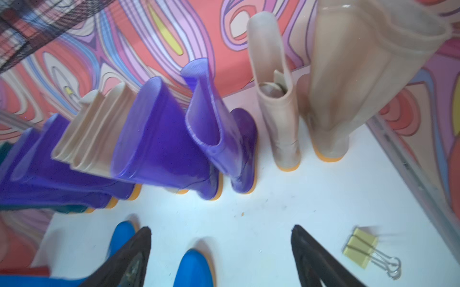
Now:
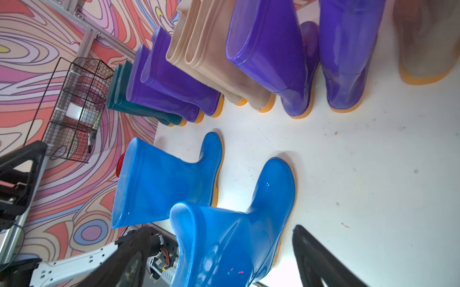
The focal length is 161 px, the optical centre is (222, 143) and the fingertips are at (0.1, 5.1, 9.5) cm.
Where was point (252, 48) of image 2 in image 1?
[138, 164]
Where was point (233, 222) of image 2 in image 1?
out of view
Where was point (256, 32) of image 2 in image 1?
[141, 151]
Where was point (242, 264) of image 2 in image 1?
out of view
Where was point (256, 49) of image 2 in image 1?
[143, 164]
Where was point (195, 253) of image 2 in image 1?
out of view
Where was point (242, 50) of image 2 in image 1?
[125, 169]
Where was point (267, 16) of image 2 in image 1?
[155, 134]
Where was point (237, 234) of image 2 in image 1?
out of view
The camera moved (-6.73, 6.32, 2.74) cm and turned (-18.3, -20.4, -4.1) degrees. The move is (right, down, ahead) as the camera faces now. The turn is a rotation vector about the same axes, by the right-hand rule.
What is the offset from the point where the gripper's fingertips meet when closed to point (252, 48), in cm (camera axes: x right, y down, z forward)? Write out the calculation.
In image 1: (138, 164)
Lens distortion: small, but non-square pixels can throw off triangulation
Depth ~ 20.8 cm
Right of the camera ~ 3.9 cm
Down from the camera ~ -11.4 cm
Offset = (right, down, depth) - fingertips = (3.9, -11.4, 20.8) - (0.1, 5.1, 9.5) = (3.8, -16.5, 11.3) cm
Would closing now pinch that exact spot? no
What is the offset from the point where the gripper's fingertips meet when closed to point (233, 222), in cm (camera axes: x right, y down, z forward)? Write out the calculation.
In image 1: out of view, so can't triangulate
Depth ~ 22.8 cm
Right of the camera ~ 1.7 cm
Down from the camera ~ 10.4 cm
Offset = (right, down, depth) - fingertips = (1.7, 10.4, 22.8) - (0.1, 5.1, 9.5) = (1.6, 5.3, 13.3) cm
Would closing now pinch that exact spot? no
